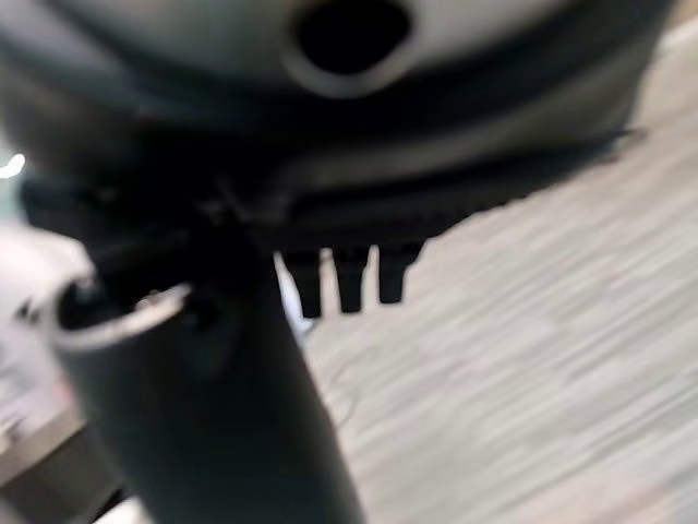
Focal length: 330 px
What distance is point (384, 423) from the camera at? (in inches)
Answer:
About 42 inches
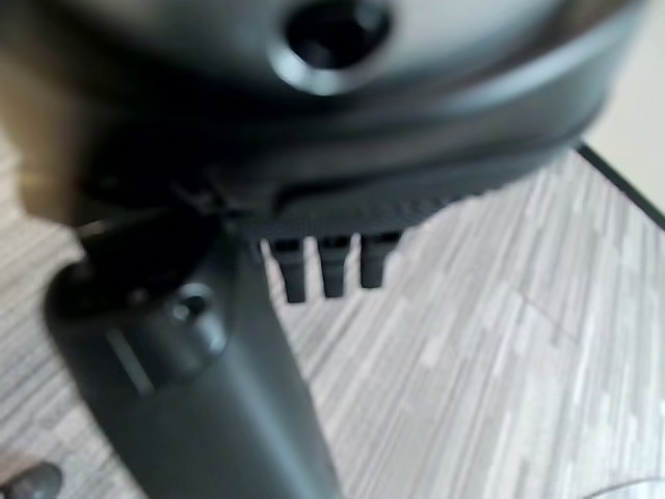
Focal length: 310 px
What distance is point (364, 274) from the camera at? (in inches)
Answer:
About 5 inches
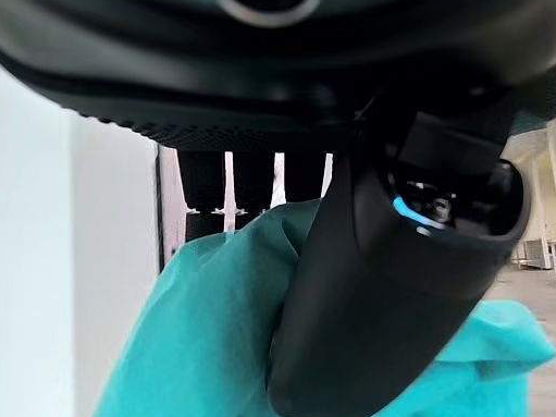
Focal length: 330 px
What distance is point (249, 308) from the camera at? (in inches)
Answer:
About 3 inches
